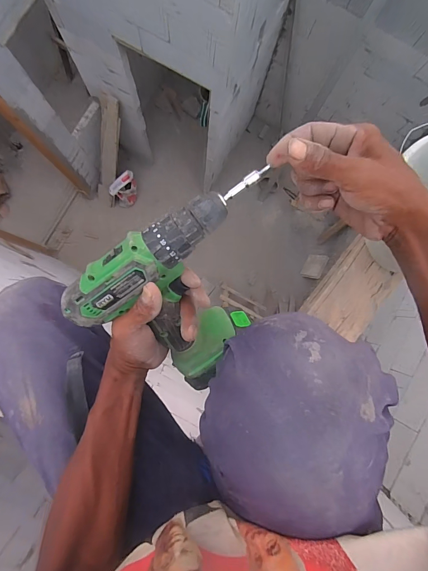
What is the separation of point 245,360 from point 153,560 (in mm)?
199

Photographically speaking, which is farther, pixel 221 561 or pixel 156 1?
pixel 156 1

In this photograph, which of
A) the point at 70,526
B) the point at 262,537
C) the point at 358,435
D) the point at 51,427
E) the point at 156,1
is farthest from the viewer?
the point at 156,1

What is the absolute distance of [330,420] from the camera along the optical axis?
0.18 metres

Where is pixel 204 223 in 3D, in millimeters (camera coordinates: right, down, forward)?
(-9, -59, 302)

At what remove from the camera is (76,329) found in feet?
1.32

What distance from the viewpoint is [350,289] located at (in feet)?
2.07

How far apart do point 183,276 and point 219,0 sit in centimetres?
171.8

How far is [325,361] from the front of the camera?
0.634 ft

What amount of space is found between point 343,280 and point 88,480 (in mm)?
533

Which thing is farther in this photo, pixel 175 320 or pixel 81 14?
pixel 81 14

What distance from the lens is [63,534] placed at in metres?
0.32

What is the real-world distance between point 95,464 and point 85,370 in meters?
0.10

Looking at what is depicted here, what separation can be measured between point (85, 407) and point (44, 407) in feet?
0.16

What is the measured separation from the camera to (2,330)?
383mm

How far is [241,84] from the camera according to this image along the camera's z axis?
96.78 inches

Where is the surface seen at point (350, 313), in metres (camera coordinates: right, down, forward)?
(0.270, 0.056, 0.630)

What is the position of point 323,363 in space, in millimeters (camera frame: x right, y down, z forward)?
(66, 47, 192)

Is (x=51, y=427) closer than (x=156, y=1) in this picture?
Yes

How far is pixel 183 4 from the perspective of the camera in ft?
5.19

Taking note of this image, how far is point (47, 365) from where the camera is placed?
38.0cm

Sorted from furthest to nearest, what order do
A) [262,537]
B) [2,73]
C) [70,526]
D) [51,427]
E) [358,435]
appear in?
[2,73]
[51,427]
[70,526]
[262,537]
[358,435]

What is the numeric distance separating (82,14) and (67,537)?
259.4 cm
